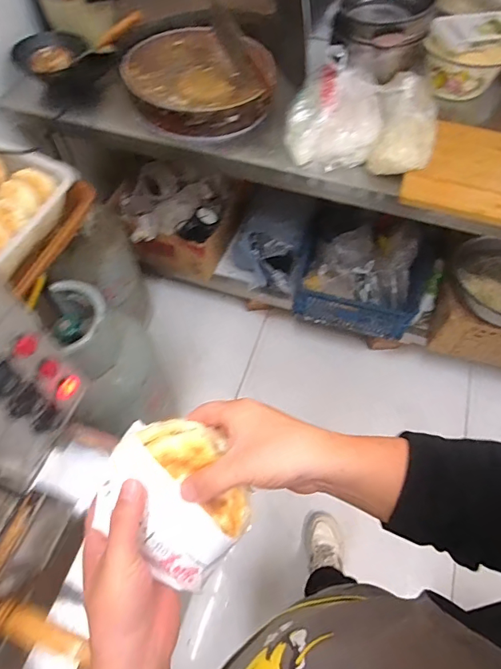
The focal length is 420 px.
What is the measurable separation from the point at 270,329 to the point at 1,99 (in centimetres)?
108.8

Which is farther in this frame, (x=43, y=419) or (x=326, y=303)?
(x=326, y=303)

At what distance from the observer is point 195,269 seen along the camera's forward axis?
4.904 ft

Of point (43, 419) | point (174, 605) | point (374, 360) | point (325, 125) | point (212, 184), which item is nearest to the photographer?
point (174, 605)

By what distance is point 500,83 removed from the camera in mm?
1095

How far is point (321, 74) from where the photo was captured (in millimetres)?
974

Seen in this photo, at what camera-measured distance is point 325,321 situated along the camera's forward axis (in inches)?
57.33

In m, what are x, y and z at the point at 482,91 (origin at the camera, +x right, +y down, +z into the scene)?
(0.625, -0.653, 1.140)

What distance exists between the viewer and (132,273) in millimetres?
1380

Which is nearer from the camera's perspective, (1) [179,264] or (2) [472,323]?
(2) [472,323]

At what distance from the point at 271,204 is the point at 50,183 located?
0.633m

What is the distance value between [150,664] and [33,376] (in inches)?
14.60

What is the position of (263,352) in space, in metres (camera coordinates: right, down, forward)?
(0.054, 0.072, 1.694)

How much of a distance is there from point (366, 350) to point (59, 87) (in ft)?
4.240

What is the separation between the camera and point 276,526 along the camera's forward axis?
50.99 inches

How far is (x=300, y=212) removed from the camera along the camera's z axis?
1340 millimetres

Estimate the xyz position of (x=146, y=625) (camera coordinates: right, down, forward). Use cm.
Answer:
(-7.6, 21.2, 30.9)

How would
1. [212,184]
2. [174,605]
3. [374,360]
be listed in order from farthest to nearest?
[374,360] → [212,184] → [174,605]

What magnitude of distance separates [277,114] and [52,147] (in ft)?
2.133

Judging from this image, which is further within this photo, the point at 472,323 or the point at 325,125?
the point at 472,323

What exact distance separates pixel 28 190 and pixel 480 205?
97.3 centimetres

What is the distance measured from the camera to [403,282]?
4.685 ft

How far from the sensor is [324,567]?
1.193 meters
